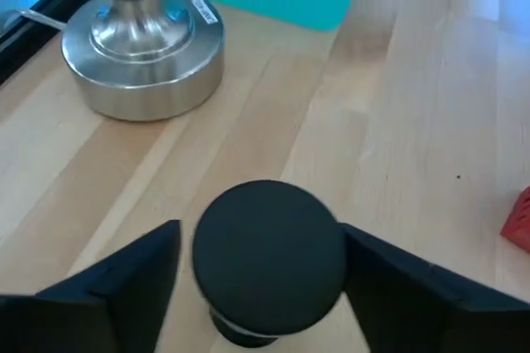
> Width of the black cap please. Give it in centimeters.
4.5
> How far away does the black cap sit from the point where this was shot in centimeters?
9.0
